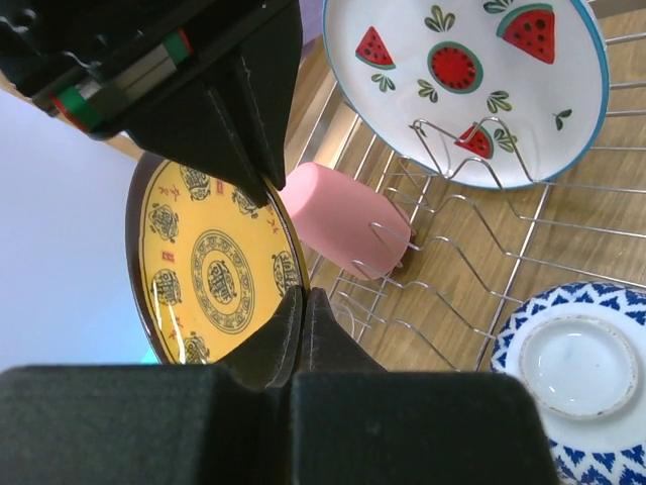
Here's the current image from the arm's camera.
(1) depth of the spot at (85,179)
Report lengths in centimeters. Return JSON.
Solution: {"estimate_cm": 51.9}
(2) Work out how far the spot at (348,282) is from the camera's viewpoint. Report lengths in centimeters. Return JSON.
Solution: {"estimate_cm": 42.6}
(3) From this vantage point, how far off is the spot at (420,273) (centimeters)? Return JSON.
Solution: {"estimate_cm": 36.8}
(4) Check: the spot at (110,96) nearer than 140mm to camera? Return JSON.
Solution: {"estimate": true}
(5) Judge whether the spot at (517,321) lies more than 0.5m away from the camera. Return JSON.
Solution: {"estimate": false}
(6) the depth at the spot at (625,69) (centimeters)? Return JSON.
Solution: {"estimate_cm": 30.5}
